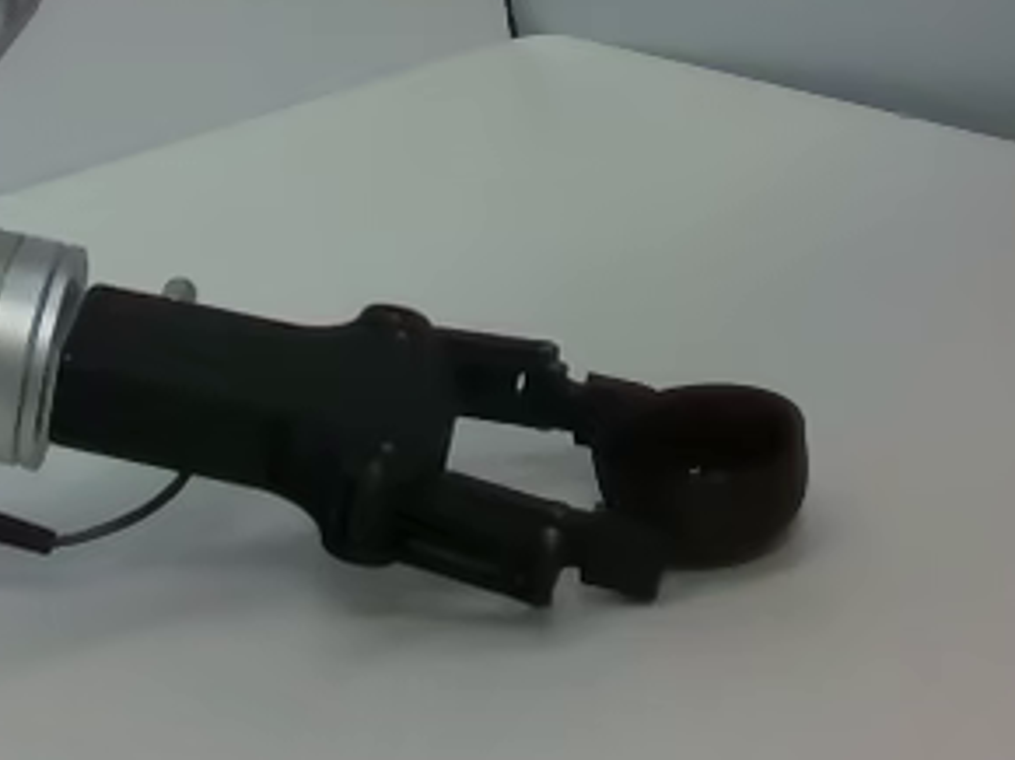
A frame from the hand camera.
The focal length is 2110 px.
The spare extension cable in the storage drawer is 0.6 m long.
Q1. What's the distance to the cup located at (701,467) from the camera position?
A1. The cup located at (701,467) appears at a camera distance of 50.8 cm.

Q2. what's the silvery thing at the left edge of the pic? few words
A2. a metal cylindrical part of the arm

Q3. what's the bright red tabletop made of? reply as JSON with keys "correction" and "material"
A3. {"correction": "the tabletop is white or pale grey, not bright red", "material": "can't tell from the photo"}

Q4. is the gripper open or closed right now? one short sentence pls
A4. The gripper is partly open, with a clear gap between its fingers.

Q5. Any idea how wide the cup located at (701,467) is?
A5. The cup located at (701,467) measures 5.1 cm across.

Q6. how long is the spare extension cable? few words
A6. 0.6 m

